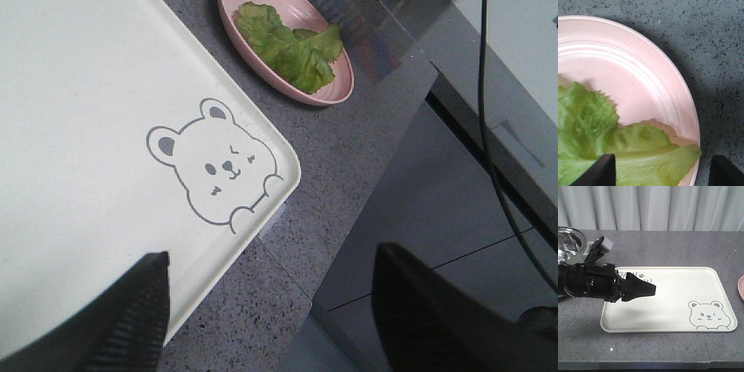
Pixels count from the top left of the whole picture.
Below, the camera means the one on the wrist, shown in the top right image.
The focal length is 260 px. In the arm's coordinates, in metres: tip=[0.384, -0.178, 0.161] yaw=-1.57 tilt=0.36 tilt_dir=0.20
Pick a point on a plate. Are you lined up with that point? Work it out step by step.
Plate: pixel (601, 51)
Going straight down, the gripper lands at: (669, 149)
Gap right in the picture ≈ -0.059 m
Gap up in the picture ≈ 0.077 m
Picture right, in the arm's axes = (cos(yaw), sin(yaw)) = (cos(-1.57), sin(-1.57)) = (0.001, -1.000)
Picture up, in the arm's axes = (-sin(yaw), cos(yaw)) = (1.000, 0.001)
Move = gap right · picture right + gap up · picture up = -0.059 · (0.001, -1.000) + 0.077 · (1.000, 0.001) = (0.077, 0.059) m
Target = tip + move = (0.384, -0.178) + (0.077, 0.059) = (0.461, -0.119) m
Distance to move = √(0.077² + 0.059²) = 0.097 m
Lined up (within 0.02 m)? 0.097 ≥ 0.02, so no
